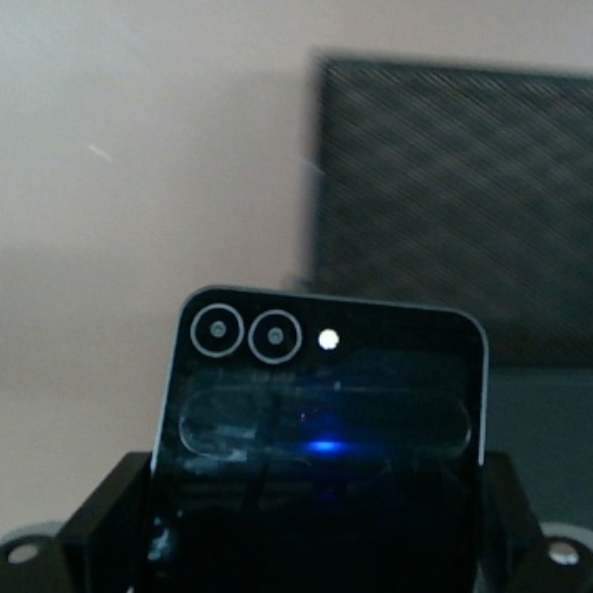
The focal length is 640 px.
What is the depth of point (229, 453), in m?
0.14
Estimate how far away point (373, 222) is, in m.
0.41
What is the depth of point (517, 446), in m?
0.45
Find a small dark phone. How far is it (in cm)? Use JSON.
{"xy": [313, 511], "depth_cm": 13.9}
